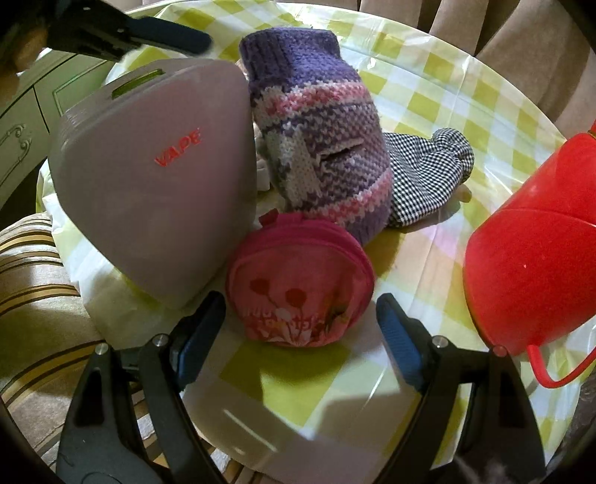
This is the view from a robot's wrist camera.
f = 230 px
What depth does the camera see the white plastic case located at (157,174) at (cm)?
6.0 cm.

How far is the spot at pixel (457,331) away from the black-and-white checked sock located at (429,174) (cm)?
14.0 cm.

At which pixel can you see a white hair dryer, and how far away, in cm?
Not in this picture.

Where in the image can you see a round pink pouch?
(298,282)

